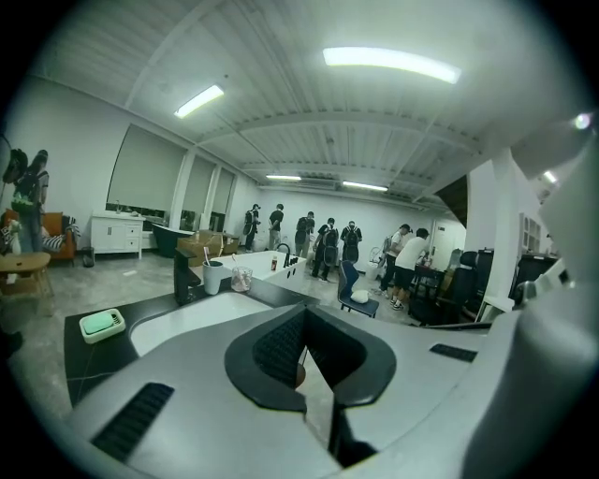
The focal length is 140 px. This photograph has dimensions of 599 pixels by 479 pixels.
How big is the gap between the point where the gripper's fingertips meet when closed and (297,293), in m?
0.611

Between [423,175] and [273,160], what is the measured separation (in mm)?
3867

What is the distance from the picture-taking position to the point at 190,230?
10.703 feet

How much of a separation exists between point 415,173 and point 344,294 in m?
3.201

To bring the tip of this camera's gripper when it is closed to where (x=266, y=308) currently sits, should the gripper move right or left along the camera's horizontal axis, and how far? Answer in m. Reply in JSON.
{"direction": "left", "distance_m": 0.151}

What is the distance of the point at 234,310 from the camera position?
44.4cm

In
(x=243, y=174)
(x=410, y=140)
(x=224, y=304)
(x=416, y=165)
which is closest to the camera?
(x=224, y=304)

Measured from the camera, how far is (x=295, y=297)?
2.058 feet

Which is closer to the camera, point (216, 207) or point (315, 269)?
point (315, 269)

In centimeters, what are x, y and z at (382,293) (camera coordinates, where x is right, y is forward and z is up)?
(167.8, 267.6, -118.8)

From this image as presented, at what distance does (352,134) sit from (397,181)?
1.601 m

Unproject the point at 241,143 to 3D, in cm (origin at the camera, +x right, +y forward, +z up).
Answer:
(-147.2, 285.6, 225.5)

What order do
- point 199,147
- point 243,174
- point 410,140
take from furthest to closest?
point 243,174 → point 199,147 → point 410,140

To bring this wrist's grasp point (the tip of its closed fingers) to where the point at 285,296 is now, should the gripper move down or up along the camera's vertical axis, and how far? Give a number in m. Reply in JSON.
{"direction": "down", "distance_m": 0.219}

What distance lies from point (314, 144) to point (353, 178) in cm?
158.1

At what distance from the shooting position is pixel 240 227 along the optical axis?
485.2 cm

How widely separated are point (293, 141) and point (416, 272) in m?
3.497

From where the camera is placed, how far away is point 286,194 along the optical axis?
4.894 m

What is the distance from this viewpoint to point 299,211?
15.762 ft

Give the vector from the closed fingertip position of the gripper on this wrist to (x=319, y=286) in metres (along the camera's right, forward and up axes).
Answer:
(0.317, 2.651, -0.941)

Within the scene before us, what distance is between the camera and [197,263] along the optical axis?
7.578 feet

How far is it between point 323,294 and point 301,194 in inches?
136.67

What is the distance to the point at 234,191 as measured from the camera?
4.279 m

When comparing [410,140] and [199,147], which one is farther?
[199,147]

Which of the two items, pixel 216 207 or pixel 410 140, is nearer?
pixel 410 140

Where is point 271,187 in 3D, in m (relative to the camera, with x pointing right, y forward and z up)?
(-1.101, 4.697, 1.750)

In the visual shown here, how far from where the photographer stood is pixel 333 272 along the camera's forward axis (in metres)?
3.894
